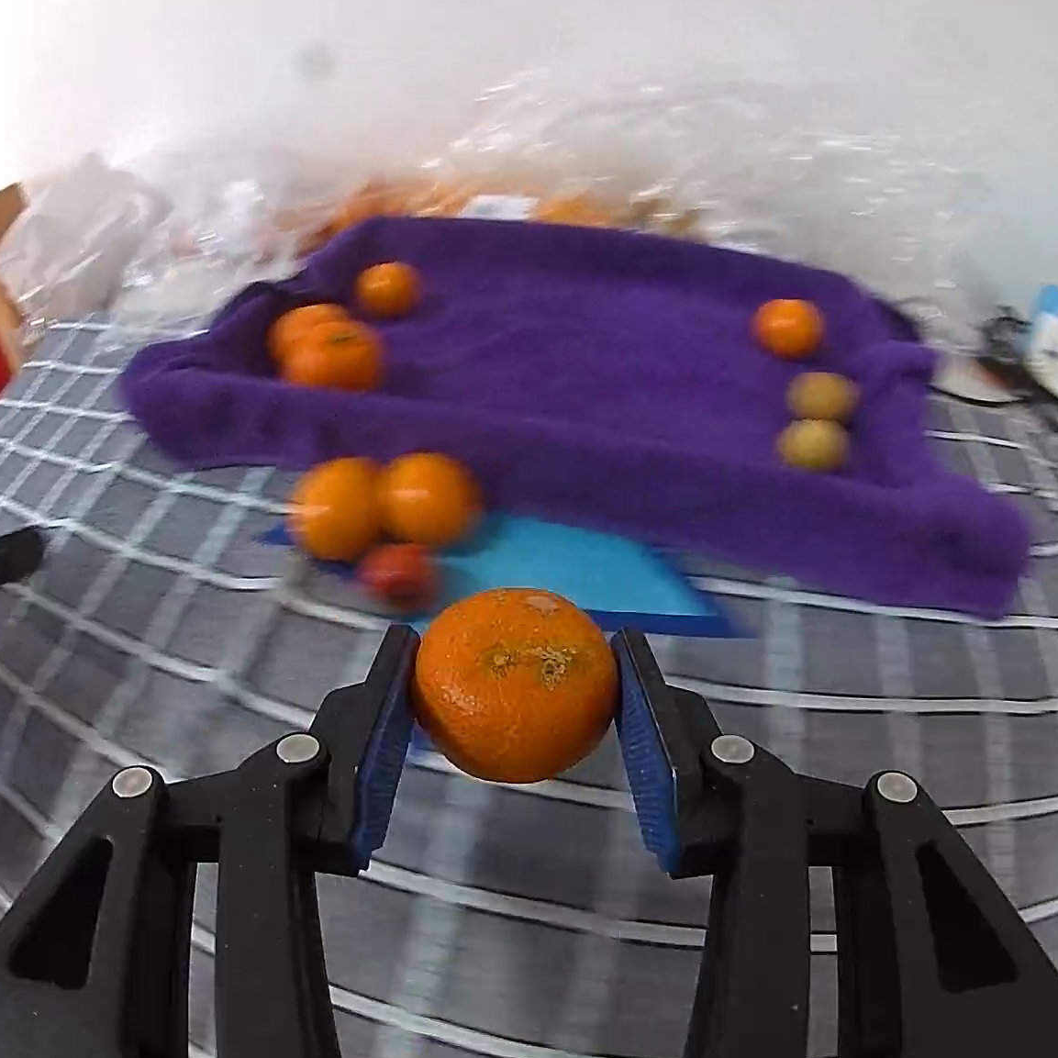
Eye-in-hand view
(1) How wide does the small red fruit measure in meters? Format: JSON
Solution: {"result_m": 0.024}
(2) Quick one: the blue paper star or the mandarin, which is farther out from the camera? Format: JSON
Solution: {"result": "blue paper star"}
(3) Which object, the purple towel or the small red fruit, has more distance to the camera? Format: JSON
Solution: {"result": "purple towel"}
